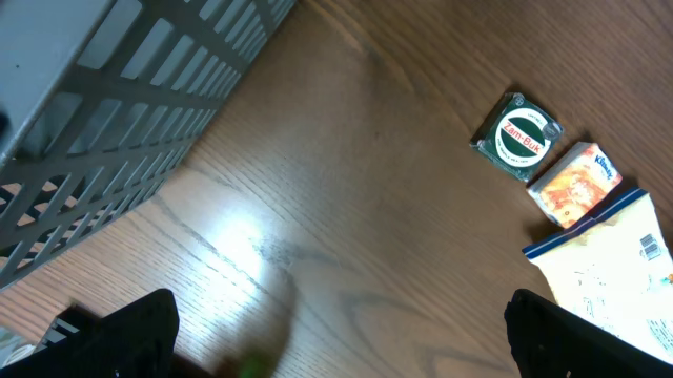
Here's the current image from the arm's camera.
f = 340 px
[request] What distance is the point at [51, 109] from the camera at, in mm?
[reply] 108 millimeters or so.
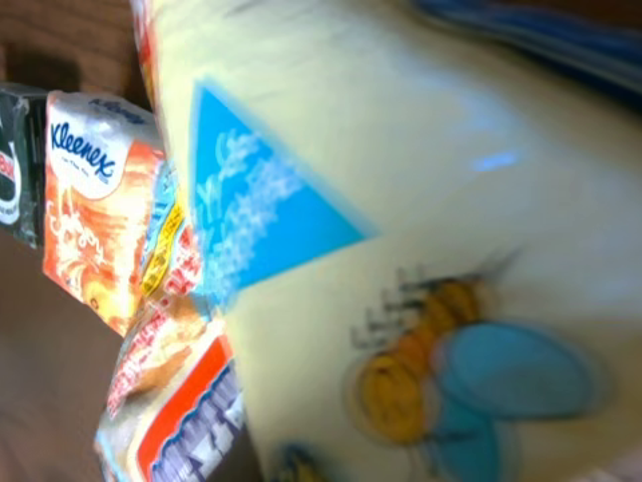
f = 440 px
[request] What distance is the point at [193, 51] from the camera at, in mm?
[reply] 88 millimeters or so.
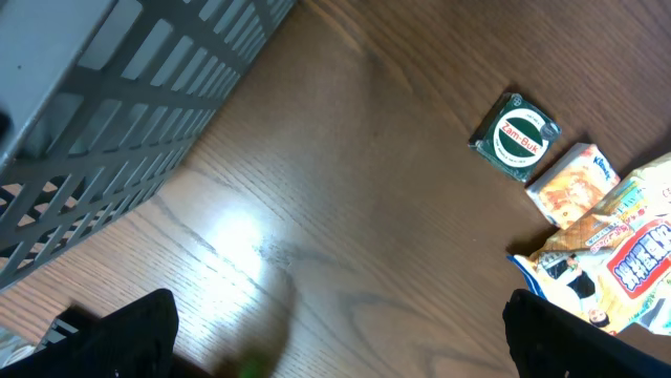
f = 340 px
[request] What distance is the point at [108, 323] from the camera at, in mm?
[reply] 75 millimeters or so.
